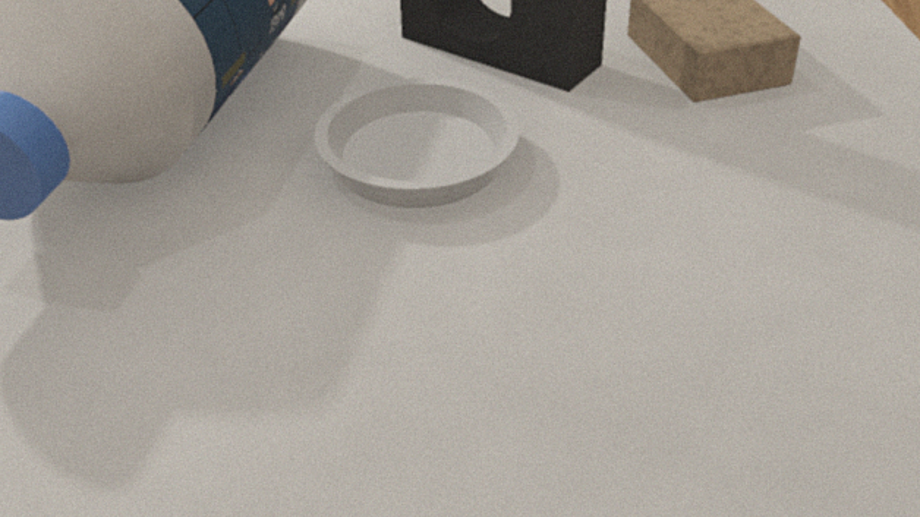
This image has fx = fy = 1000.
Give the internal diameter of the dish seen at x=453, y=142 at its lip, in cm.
5cm
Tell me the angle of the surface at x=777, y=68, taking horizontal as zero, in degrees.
90°
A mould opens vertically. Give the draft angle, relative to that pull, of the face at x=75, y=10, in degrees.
48°
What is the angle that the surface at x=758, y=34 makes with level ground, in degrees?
2°
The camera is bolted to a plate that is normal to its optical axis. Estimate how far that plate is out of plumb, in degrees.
40°
